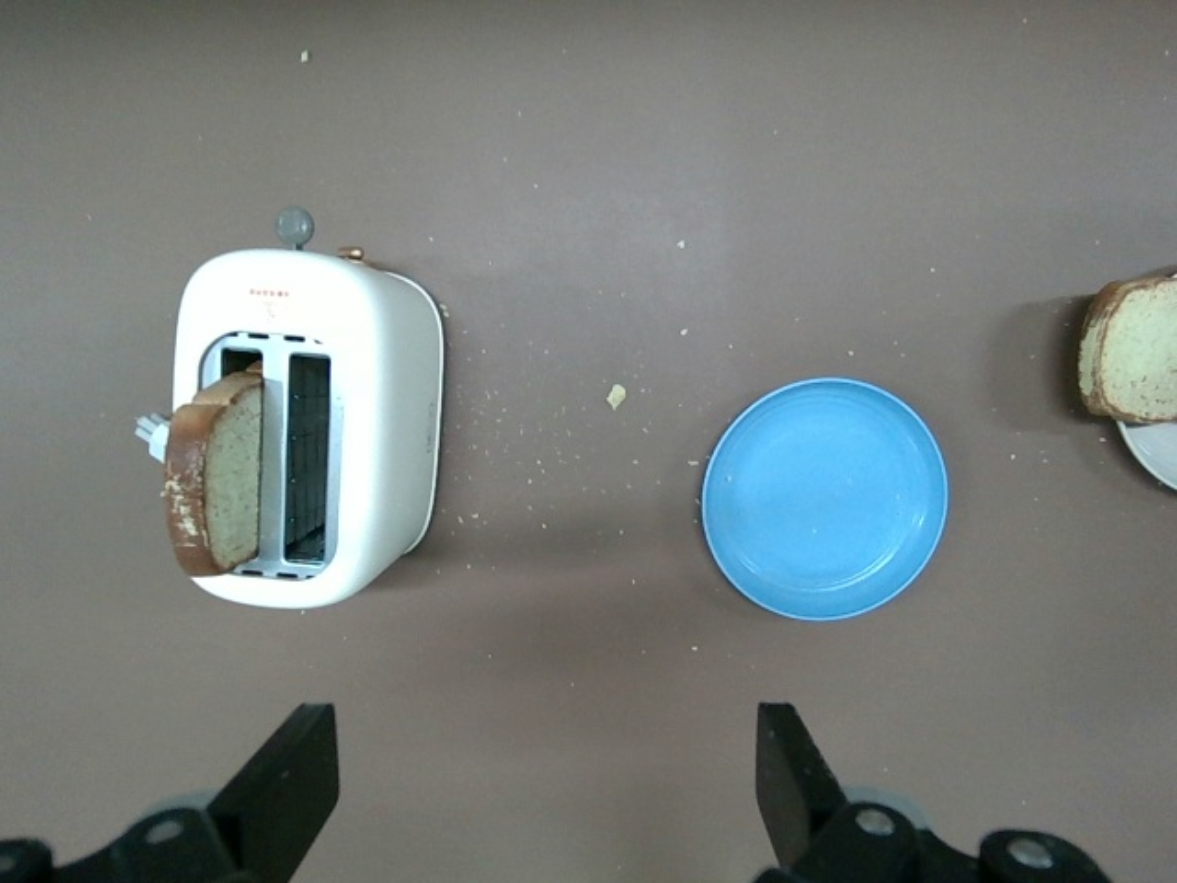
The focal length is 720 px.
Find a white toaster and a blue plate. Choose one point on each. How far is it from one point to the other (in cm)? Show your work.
White toaster: at (377, 414), depth ≈ 43.1 cm
Blue plate: at (824, 497), depth ≈ 58.7 cm
Difference in the image plane ≈ 32.6 cm
Depth difference = 58.7 - 43.1 = 15.6 cm
Straight-line distance = √(difference in the image plane² + depth difference²) = √(32.6² + 15.6²) = 36.1 cm
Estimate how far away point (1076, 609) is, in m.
0.603
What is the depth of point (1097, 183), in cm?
55.9
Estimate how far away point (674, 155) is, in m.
0.559
